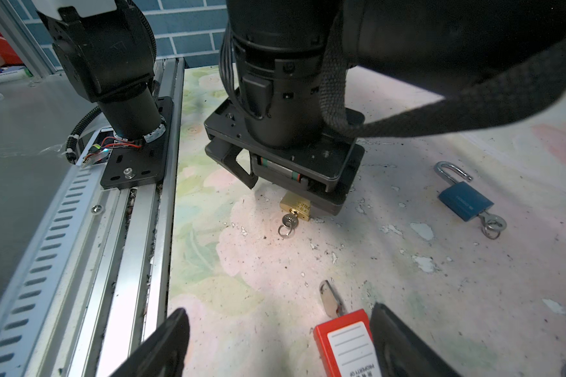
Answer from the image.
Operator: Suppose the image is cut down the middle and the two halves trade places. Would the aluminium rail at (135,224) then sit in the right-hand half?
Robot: yes
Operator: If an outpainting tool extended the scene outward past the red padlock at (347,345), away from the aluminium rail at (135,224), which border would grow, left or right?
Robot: right
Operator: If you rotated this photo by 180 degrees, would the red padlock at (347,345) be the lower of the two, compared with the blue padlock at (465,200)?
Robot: no
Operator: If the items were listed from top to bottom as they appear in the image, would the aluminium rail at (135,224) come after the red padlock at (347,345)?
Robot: no
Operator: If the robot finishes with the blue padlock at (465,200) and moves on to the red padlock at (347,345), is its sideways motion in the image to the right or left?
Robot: left
